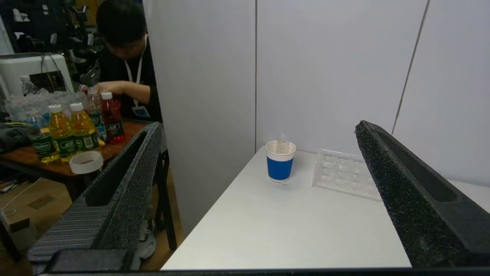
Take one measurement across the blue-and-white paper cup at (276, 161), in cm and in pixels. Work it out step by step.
True size ≈ 6.5 cm
Endpoints: (267, 161), (292, 161)
Size in pixels = 292 − 267 = 25 px
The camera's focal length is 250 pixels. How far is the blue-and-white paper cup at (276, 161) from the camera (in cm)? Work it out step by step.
Distance = focal length × true size / size in pixels = 250 × 6.5 / 25 = 65.0 cm
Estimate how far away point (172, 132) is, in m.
1.068
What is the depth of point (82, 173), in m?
0.742
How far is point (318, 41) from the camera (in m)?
0.653
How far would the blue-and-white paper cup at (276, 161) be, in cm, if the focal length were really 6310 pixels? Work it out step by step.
Distance = focal length × true size / size in pixels = 6310 × 6.5 / 25 = 1640.6 cm
